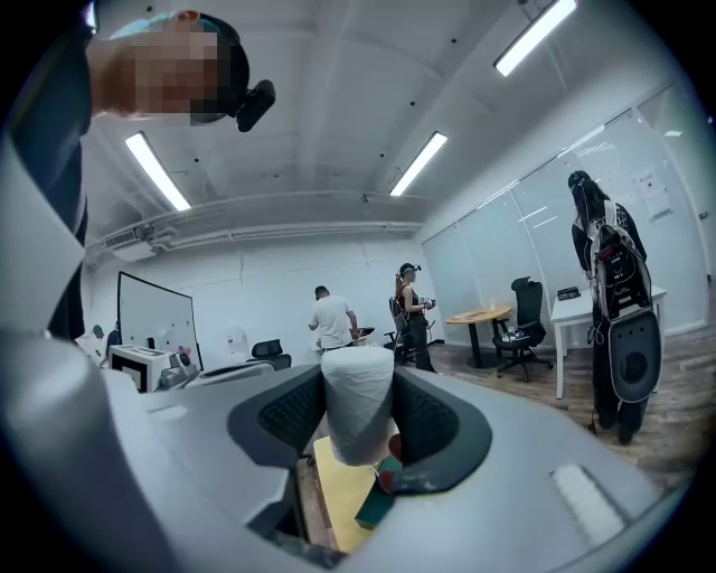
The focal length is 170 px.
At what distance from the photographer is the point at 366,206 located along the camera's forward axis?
11.099 ft

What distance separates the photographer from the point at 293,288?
2.714 metres

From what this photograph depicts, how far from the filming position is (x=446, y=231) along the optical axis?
2.817 meters

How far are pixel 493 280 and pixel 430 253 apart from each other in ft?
4.676

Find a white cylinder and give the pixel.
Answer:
(356,409)

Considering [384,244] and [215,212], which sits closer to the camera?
[215,212]

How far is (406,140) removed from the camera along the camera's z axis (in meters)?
1.942

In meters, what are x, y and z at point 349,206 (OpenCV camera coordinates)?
(-0.229, -1.541, 3.282)

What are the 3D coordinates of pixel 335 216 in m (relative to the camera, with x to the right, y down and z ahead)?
(-0.505, -1.278, 3.169)

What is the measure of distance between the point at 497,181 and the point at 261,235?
11.700 feet

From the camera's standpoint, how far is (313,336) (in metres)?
2.635

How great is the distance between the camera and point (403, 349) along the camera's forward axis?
263.0cm

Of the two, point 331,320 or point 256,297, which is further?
point 256,297

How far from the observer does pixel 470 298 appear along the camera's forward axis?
257.6 cm

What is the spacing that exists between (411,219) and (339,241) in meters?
1.749

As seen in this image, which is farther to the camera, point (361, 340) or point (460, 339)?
point (460, 339)

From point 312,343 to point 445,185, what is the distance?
3571 millimetres

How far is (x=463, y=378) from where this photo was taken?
1700mm
